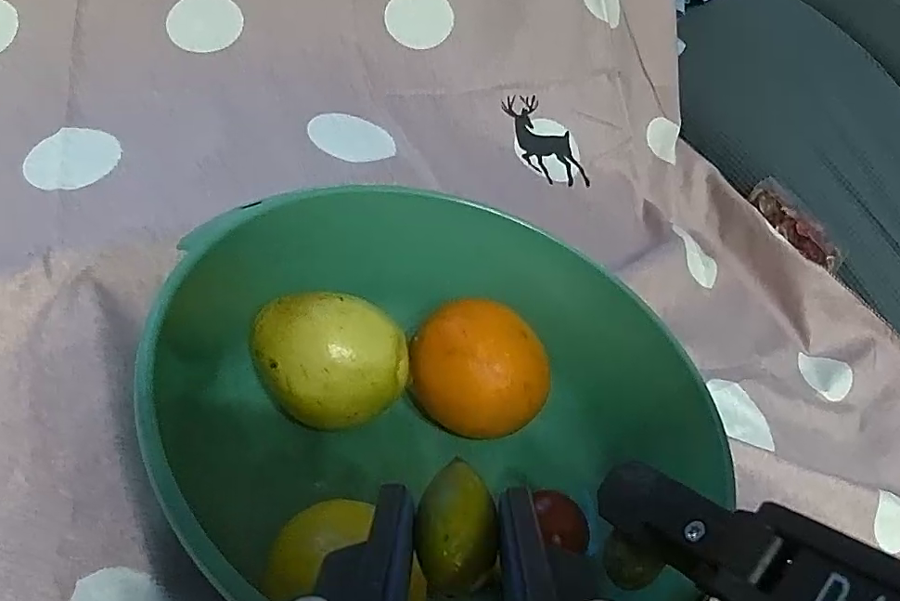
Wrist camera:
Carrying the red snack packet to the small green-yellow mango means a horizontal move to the left in the frame.
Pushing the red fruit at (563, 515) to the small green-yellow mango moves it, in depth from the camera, closer
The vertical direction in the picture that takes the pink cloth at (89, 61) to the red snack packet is down.
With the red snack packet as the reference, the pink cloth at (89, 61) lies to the left in the picture.
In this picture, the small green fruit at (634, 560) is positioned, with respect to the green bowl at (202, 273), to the right.
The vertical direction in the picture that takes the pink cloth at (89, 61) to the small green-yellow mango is down.
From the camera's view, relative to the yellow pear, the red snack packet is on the right.
